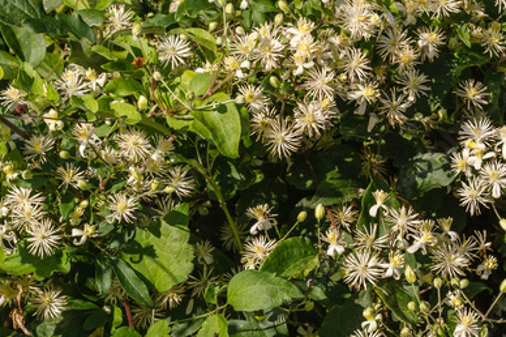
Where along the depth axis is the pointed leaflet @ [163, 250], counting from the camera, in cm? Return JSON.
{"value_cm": 53}

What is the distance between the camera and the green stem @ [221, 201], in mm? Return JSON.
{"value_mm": 557}

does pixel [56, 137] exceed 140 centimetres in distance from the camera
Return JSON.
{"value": false}

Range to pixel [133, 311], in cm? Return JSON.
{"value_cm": 56}

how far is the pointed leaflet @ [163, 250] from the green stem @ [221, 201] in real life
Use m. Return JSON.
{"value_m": 0.05}

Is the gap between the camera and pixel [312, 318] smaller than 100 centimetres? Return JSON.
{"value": true}

